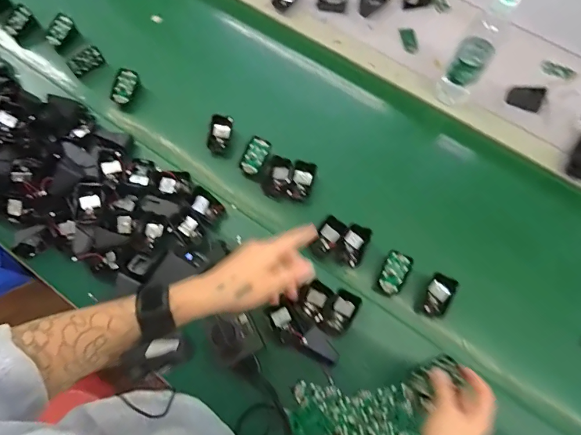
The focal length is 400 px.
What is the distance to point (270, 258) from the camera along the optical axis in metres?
0.449

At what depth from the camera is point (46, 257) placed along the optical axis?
692mm

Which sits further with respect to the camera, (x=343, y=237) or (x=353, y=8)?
(x=353, y=8)

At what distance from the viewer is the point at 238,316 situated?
2.029 ft

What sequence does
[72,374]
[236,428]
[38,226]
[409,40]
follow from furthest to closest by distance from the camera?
[409,40] → [38,226] → [236,428] → [72,374]

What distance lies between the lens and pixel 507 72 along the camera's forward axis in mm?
810

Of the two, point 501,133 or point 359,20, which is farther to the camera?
point 359,20

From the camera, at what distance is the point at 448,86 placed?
80.8 cm

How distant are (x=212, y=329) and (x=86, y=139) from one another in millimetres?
437

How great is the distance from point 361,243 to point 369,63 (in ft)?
1.303

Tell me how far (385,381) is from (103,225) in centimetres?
52.9

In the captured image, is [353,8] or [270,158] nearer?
[270,158]

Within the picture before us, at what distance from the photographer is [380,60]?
33.29 inches

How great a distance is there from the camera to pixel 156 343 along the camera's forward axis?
0.391 metres

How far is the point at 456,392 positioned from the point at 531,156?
47.9 cm

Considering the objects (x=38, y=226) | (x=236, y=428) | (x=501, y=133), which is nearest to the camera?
(x=236, y=428)

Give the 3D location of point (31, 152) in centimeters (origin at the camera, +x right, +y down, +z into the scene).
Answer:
(-45.5, -11.4, 68.9)

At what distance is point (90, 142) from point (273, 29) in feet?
1.493

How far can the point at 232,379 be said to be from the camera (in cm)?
63.7

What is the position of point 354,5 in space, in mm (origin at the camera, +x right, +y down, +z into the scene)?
(140, -470, 882)

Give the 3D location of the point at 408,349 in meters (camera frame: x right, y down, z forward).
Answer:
(0.186, 0.210, 0.632)

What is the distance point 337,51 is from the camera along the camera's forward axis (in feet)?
2.808

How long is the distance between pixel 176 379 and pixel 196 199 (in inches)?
12.00
